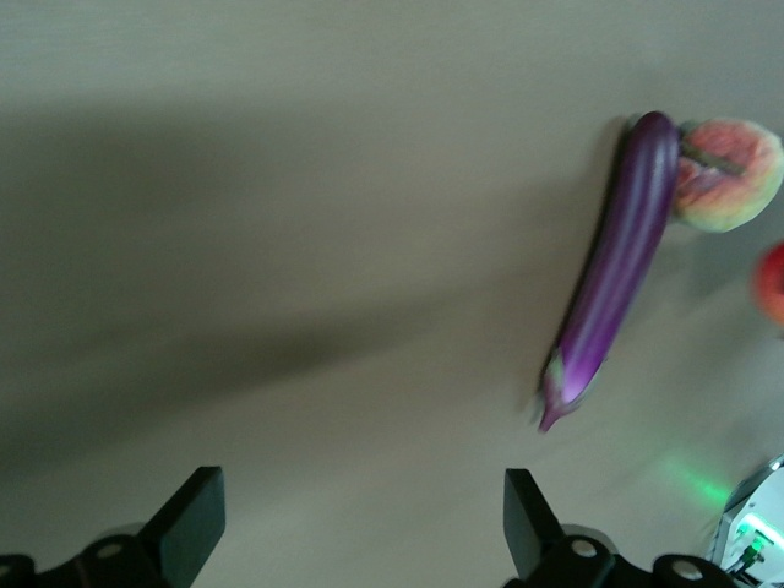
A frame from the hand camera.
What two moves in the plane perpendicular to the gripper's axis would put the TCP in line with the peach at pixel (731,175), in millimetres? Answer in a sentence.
The alignment correction needed for the peach at pixel (731,175) in the tool frame is 232 mm to the right and 130 mm up.
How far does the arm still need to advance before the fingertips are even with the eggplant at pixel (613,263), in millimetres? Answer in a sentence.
The forward offset of the eggplant at pixel (613,263) from the gripper's fingertips along the gripper's pointing direction is 180 mm.
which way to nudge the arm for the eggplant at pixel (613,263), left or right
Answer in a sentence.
With respect to the fingers, the eggplant at pixel (613,263) is located on the right.
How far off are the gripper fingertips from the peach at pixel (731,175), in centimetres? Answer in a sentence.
Right now, the peach at pixel (731,175) is 31.0 cm from the gripper tips.
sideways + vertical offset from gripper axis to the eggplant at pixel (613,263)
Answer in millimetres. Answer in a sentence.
Aligning the claw with the eggplant at pixel (613,263) in gripper coordinates takes 165 mm to the right and 72 mm up.
